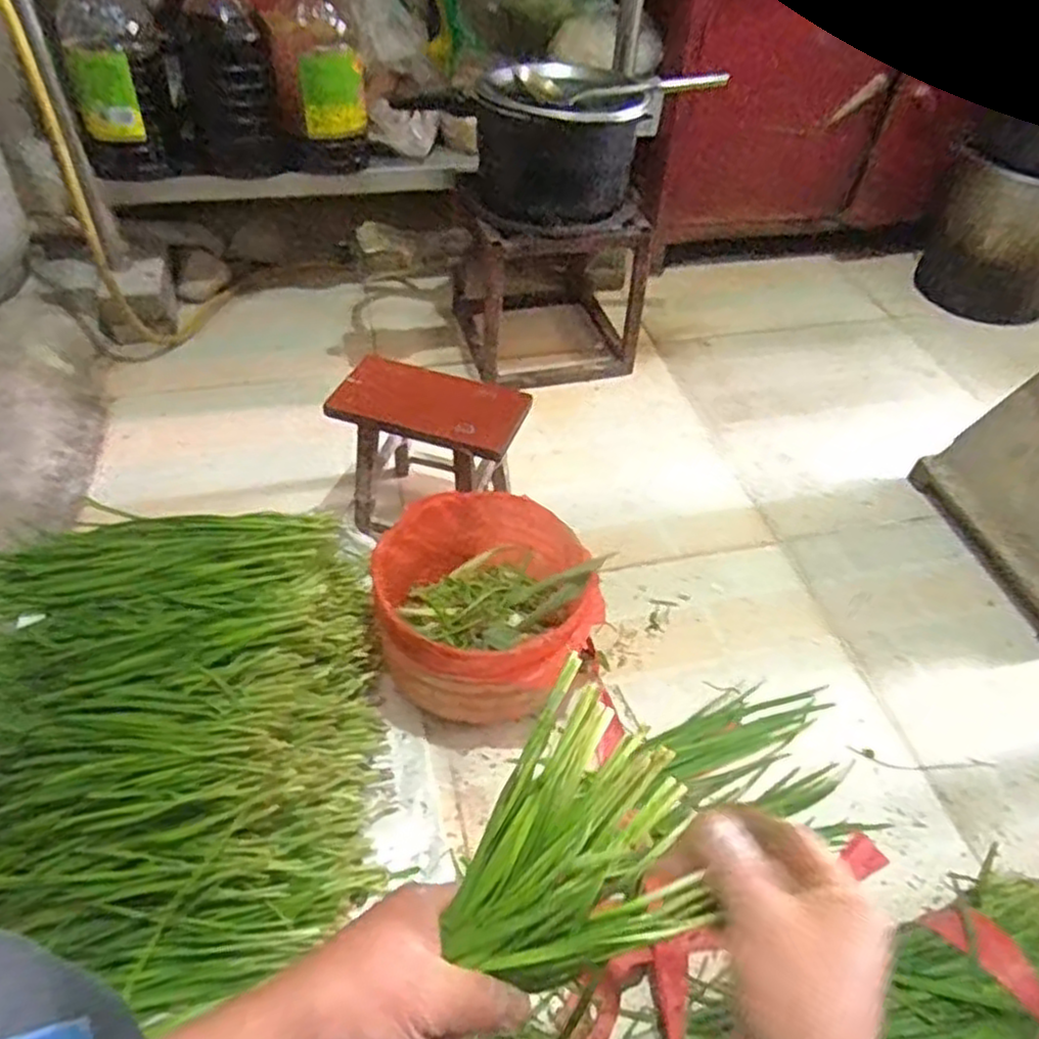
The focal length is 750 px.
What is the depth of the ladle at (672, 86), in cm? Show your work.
Edges: (516, 80), (724, 87)
True size ~ 36.1 cm
Size in pixels = sqrt((724 - 516)**2 + (87 - 80)**2) = 208 px
Distance from the camera = focal length * true size / size in pixels = 750 * 36.1 / 208 = 130.2 cm
